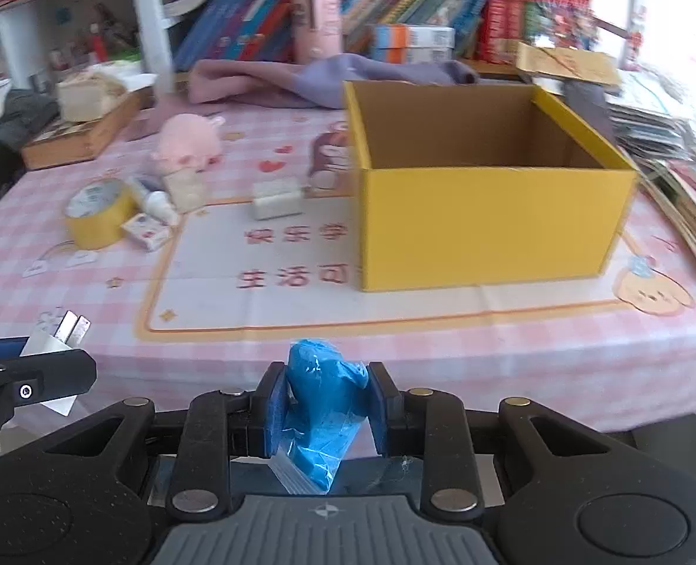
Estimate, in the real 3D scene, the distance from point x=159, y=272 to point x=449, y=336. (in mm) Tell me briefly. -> Somewhere around 276 mm.
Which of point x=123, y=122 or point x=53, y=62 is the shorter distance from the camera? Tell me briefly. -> It's point x=123, y=122.
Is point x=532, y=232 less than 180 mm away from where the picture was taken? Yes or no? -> no
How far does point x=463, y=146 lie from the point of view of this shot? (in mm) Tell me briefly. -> Roughly 516 mm from the viewpoint.
